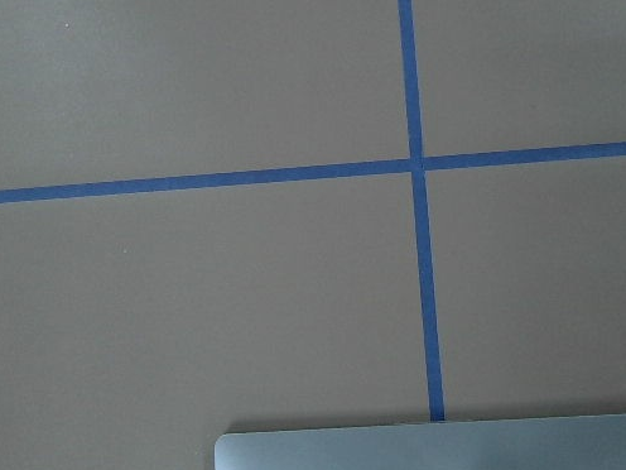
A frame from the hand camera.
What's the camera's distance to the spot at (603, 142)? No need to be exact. 42 cm
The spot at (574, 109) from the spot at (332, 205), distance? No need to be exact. 19 cm
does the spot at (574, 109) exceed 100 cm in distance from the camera No
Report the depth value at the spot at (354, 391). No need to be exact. 41 cm
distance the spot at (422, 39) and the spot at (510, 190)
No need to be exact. 13 cm
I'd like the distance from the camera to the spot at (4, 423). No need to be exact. 43 cm
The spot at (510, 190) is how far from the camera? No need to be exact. 42 cm
